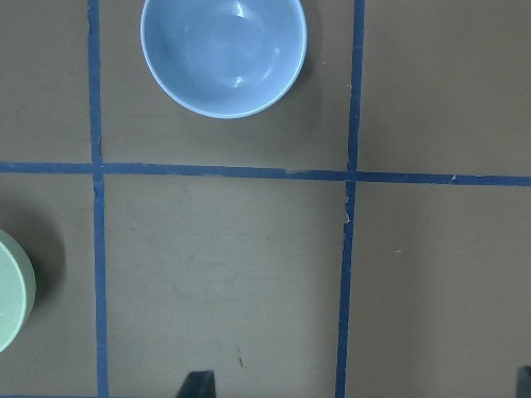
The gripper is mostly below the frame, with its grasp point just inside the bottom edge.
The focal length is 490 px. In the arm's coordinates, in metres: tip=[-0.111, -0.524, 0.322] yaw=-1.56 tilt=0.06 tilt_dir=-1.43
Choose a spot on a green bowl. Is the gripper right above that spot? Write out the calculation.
Green bowl: pixel (7, 276)
Spot straight below the gripper: (319, 226)
Offset right in the picture: about -0.296 m
Offset up in the picture: about -0.038 m
Picture right, in the arm's axes = (cos(yaw), sin(yaw)) = (cos(-1.56), sin(-1.56)) = (0.011, -1.000)
Picture up, in the arm's axes = (-sin(yaw), cos(yaw)) = (1.000, 0.011)
Move = offset right * picture right + offset up * picture up = -0.296 * (0.011, -1.000) + (-0.038) * (1.000, 0.011) = (-0.041, 0.296) m
Goal = tip + move = (-0.111, -0.524) + (-0.041, 0.296) = (-0.152, -0.228) m
Length of the move = sqrt((-0.041)^2 + 0.296^2) = 0.299 m
Lined up (within 0.02 m)? 0.299 >= 0.02, so no
